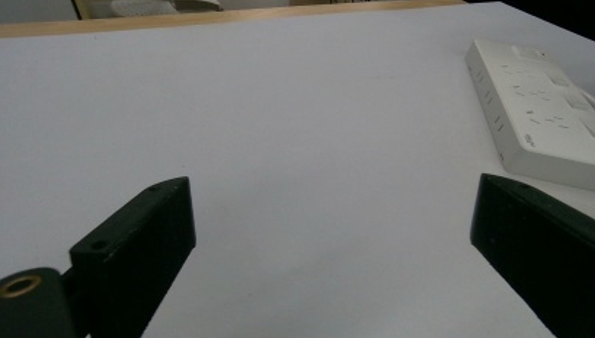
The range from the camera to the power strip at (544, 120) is 259mm.
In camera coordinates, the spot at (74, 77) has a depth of 279mm.
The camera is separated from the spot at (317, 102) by 288mm.
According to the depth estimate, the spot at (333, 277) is 169mm from the camera.
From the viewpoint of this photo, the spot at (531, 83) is 304mm away.
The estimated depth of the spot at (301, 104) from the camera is 284mm.
